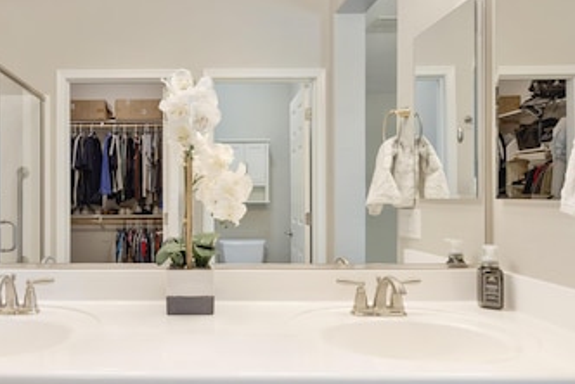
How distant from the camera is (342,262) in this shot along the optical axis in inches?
64.2

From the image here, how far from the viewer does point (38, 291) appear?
1.45 m

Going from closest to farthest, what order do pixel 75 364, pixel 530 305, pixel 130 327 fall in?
pixel 75 364
pixel 130 327
pixel 530 305

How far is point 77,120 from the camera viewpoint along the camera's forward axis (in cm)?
152

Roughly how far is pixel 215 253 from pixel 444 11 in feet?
3.30

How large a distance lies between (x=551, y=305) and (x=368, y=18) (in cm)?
93

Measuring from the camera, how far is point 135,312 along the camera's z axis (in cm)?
140

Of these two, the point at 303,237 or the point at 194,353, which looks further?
the point at 303,237

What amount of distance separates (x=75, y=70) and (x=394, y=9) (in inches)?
39.0

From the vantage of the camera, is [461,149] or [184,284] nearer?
[184,284]

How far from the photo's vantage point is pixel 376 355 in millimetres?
1448

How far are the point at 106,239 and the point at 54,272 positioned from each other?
0.18 m

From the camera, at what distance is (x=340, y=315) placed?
1472 millimetres

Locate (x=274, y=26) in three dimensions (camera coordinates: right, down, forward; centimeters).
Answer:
(-5, -51, 162)

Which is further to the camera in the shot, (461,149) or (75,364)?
(461,149)

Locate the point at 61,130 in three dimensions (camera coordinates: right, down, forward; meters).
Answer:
(-0.71, -0.19, 1.51)

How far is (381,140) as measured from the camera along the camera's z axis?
167cm

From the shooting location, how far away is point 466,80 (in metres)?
1.69

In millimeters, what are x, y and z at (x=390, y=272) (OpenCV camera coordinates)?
(293, 242, 1639)

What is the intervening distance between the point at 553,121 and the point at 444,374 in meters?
0.74

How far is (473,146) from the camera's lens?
1.68m

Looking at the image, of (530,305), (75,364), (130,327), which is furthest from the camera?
(530,305)

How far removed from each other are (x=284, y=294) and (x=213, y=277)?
241 mm
